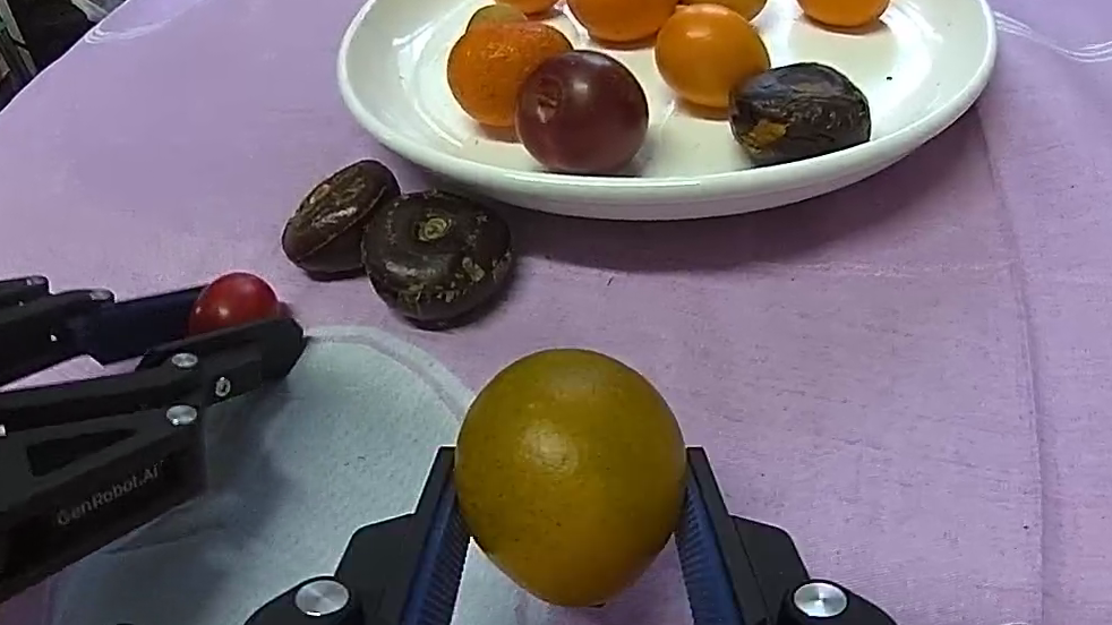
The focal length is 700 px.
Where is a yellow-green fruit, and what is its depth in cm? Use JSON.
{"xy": [572, 457], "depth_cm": 10.0}
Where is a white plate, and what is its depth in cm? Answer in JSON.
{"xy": [918, 69], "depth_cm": 23.0}
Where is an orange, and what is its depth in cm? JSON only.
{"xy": [711, 49], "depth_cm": 21.2}
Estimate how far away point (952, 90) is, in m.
0.195
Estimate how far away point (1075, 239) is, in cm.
17.3
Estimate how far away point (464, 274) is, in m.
0.186
